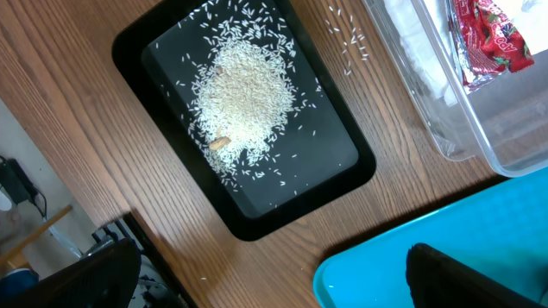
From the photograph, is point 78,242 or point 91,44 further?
point 78,242

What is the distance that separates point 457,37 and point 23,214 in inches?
72.72

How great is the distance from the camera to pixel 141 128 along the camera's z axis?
350 mm

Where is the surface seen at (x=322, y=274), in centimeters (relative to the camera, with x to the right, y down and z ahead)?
(6.6, 16.5, 38.0)

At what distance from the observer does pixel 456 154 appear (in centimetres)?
33.1

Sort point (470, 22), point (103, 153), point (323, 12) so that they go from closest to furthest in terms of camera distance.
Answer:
point (470, 22)
point (323, 12)
point (103, 153)

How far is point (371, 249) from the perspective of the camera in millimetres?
368

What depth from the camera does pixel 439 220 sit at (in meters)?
0.353

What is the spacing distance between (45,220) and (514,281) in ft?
5.826

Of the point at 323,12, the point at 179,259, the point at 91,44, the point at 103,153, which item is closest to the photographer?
the point at 323,12

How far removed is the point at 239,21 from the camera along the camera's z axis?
1.024 ft

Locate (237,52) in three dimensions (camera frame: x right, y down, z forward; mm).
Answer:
(-41, -116, 320)

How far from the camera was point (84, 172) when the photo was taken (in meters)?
0.370

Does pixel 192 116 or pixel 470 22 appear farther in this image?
pixel 192 116

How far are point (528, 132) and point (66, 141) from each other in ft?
1.842

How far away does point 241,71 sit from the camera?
324mm

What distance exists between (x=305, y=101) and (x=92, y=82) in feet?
0.853

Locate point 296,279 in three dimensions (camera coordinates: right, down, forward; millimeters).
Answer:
(31, 176, 390)

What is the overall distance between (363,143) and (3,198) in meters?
1.747

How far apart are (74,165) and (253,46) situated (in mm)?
281

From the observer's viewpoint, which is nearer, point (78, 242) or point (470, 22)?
point (470, 22)

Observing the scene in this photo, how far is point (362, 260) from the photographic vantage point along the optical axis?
372mm

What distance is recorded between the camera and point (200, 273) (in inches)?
15.62
